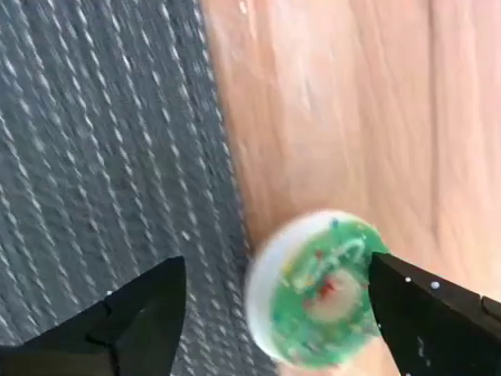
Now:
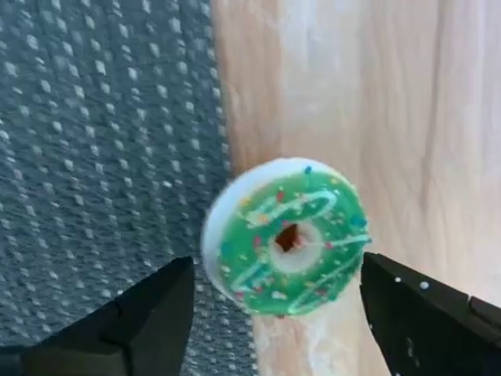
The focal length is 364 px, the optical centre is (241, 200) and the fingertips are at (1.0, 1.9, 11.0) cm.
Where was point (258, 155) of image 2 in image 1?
[270, 200]
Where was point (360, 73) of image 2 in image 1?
[359, 115]
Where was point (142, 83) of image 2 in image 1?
[156, 146]
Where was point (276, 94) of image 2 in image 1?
[282, 143]
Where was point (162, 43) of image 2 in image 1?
[172, 109]
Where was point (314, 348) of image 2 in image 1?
out of view
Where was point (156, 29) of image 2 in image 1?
[165, 97]
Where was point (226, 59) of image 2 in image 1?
[232, 117]
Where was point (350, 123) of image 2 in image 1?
[354, 161]
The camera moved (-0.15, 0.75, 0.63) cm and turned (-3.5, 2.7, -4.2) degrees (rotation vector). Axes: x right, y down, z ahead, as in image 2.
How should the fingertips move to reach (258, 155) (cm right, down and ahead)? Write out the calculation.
Same point in image 1: (270, 200)
Lens distortion: small
Without the rotation = (270, 200) rotated by (3.5, -2.7, 4.2) degrees = (254, 179)
Disparity in y = 179 - 155 = 24 px
Pixels from centre = 179 - 200 = -21 px
Depth = (focal length × move down - pixels from centre × move ahead) / disparity = (364 × 0.75 - (-21) × 0.63) / 24 = (273 - (-13.23)) / 24 = 286.23 / 24 = 11.9 cm
Right of the camera = (x - centre x) × depth / focal length = (258 - 241) × 11.9 / 364 = 0.6 cm
Down from the camera = (y - centre y) × depth / focal length = (155 - 200) × 11.9 / 364 = -1.5 cm
From the fingertips = (right, down, depth) - fingertips = (0.6, -1.5, 11.9) - (1.0, 1.9, 11.0) = (-0.4, -3.4, 0.9) cm
Between the fingers? no
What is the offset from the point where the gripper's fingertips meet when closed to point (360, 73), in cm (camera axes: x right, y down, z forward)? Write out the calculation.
Same point in image 1: (359, 115)
Lens distortion: small
Without the rotation = (359, 115) rotated by (3.5, -2.7, 4.2) degrees = (349, 101)
Disparity in y = 101 - 73 = 28 px
Pixels from centre = 101 - 200 = -99 px
Depth = (focal length × move down - pixels from centre × move ahead) / disparity = (364 × 0.75 - (-99) × 0.63) / 28 = (273 - (-62.37)) / 28 = 335.37 / 28 = 12.0 cm
Right of the camera = (x - centre x) × depth / focal length = (360 - 241) × 12.0 / 364 = 3.9 cm
Down from the camera = (y - centre y) × depth / focal length = (73 - 200) × 12.0 / 364 = -4.2 cm
From the fingertips = (right, down, depth) - fingertips = (3.9, -4.2, 12.0) - (1.0, 1.9, 11.0) = (2.9, -6.1, 1.0) cm
Between the fingers? no
